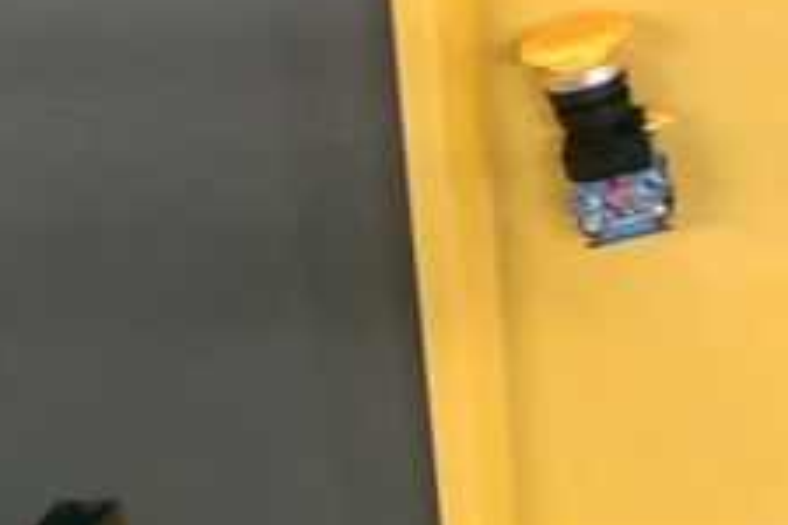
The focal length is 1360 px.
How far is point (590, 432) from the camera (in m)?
0.542
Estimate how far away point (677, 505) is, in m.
0.549
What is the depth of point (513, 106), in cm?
50.8
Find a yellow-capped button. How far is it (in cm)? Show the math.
Location: (565, 47)
Edge pixels: (524, 60), (627, 26)
Size in the image = sqrt((627 - 524)**2 + (60 - 26)**2) = 108 px
Real size ~ 3.8 cm
Depth = focal length * real size / size in the image = 1360 * 3.8 / 108 = 47.9 cm
